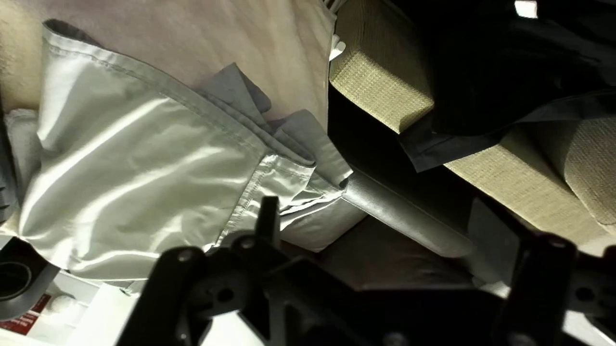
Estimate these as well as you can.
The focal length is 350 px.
From the viewpoint of this photo, pixel <160, 96> is 301 millimetres away.
The distance from the camera to the sofa seen at <385, 91> comes out to 661 millimetres.
The range from the camera to the shirt seen at <509, 72> is 671 millimetres.
From the lens, pixel <575, 304> is about 113 millimetres away.
Of the two, pixel <87, 77> and pixel <46, 276>, the farther is pixel <46, 276>.
